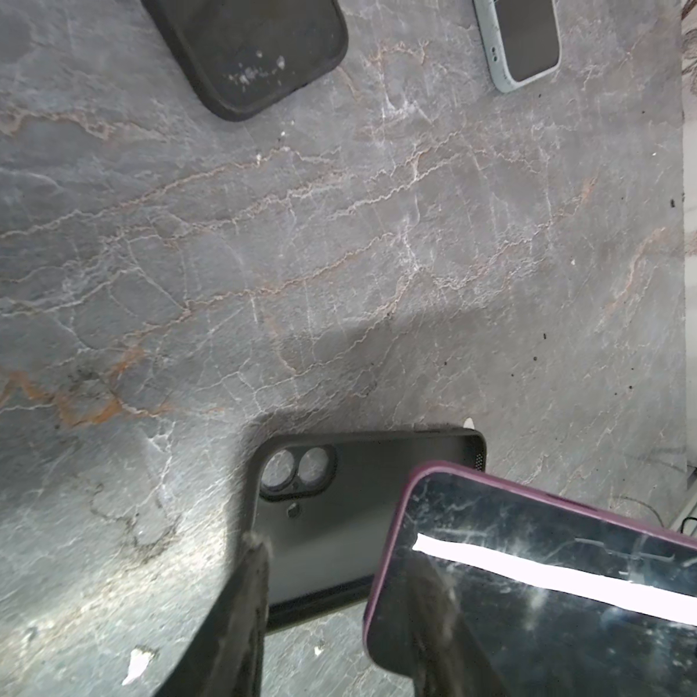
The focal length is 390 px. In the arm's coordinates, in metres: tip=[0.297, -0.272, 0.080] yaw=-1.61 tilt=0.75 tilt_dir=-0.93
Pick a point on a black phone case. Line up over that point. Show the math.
Black phone case: pixel (233, 42)
Where the gripper would land: (225, 481)
Gap right in the picture ≈ -0.001 m
Gap up in the picture ≈ 0.150 m
Picture right, in the arm's axes = (cos(yaw), sin(yaw)) = (cos(-1.61), sin(-1.61)) = (-0.039, -0.999)
Picture up, in the arm's axes = (-sin(yaw), cos(yaw)) = (0.999, -0.039)
Move = gap right × picture right + gap up × picture up = -0.001 × (-0.039, -0.999) + 0.150 × (0.999, -0.039) = (0.150, -0.005) m
New position = tip + move = (0.297, -0.272) + (0.150, -0.005) = (0.447, -0.277) m
Distance to move = √(0.150² + (-0.005)²) = 0.150 m
Lined up already (within 0.02 m)? 0.150 ≥ 0.02, so no
